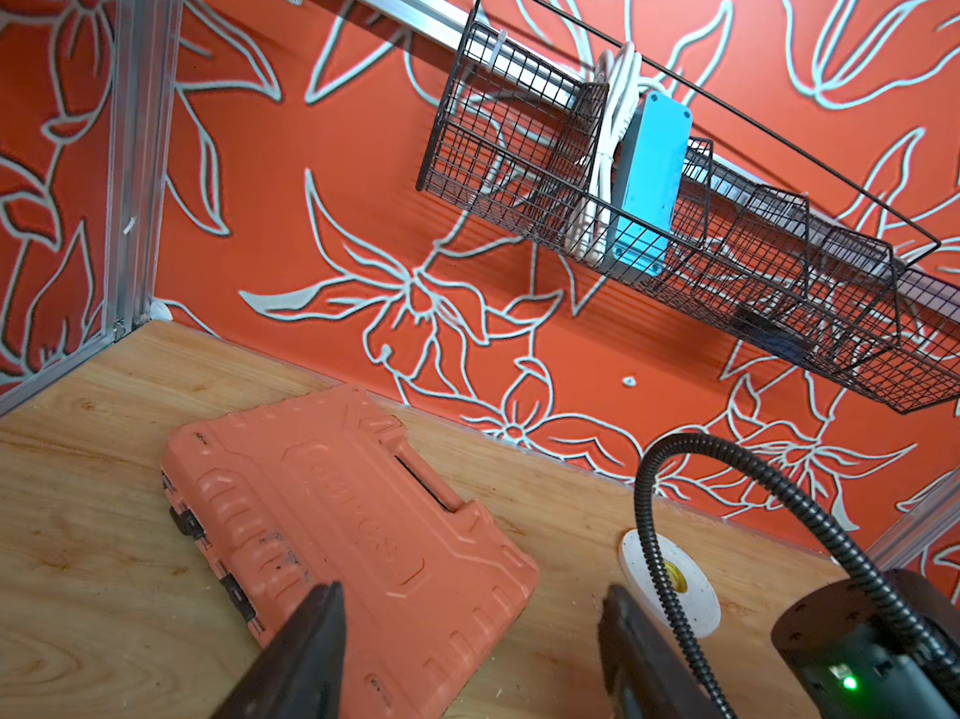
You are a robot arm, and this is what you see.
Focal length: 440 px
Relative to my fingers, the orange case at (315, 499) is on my left.
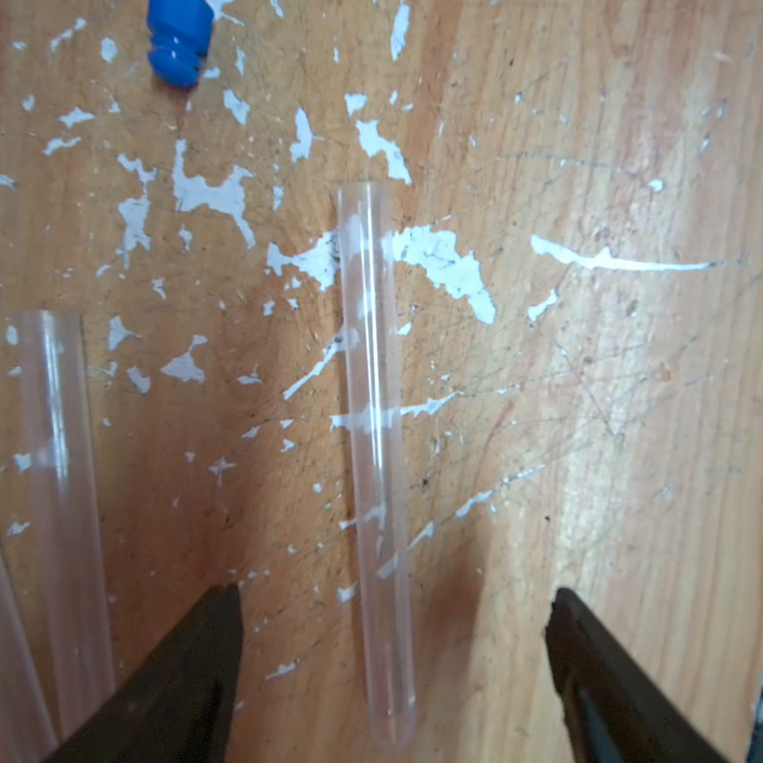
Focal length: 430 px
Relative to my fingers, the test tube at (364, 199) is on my left.
